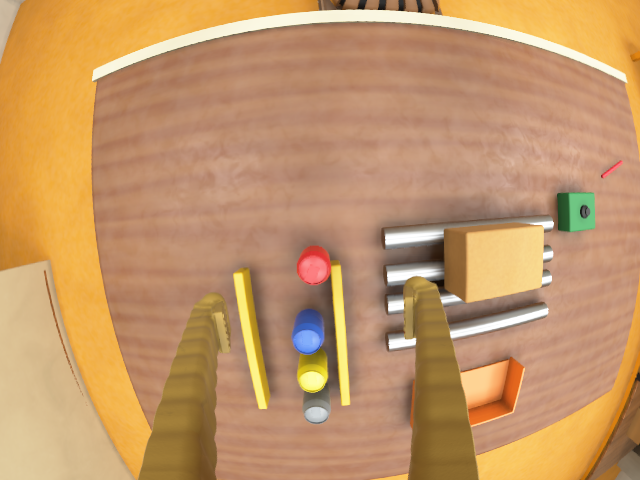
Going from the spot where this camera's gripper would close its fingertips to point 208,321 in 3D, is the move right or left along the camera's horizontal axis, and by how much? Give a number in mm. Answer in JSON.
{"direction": "left", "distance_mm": 70}

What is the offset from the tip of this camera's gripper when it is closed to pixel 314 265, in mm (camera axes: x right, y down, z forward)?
(-4, -22, 156)

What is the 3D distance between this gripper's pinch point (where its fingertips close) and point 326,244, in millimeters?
245

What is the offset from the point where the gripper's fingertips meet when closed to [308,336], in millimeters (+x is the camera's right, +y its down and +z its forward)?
(-13, 81, 166)

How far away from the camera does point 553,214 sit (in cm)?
46.0

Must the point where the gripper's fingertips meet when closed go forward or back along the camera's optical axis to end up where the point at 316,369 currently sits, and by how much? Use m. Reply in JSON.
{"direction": "forward", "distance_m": 0.177}

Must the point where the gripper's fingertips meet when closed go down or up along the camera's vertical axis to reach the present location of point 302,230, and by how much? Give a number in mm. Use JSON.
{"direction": "up", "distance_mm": 71}

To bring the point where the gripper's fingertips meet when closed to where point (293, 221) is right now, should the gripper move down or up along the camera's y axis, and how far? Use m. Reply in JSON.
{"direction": "up", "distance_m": 0.086}

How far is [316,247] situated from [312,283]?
6.7 cm

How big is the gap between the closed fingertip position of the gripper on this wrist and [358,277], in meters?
0.255

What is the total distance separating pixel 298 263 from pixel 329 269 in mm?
43

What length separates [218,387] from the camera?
0.498 meters

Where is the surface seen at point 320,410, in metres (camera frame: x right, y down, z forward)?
(0.001, 0.274, 0.409)

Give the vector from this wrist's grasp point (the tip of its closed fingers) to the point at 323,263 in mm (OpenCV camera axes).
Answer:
(8, -24, 156)

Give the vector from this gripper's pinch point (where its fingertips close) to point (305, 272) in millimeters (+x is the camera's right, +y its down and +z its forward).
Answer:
(-16, -12, 157)

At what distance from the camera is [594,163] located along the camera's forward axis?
44.6cm

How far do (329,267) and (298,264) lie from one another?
0.042m

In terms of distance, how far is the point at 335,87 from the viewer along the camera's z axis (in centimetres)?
43.9

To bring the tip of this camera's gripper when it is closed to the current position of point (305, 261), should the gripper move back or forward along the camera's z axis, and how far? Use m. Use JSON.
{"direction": "forward", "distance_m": 0.155}

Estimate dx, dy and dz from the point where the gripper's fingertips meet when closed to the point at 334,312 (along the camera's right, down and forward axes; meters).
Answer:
(0.026, 0.056, 0.207)
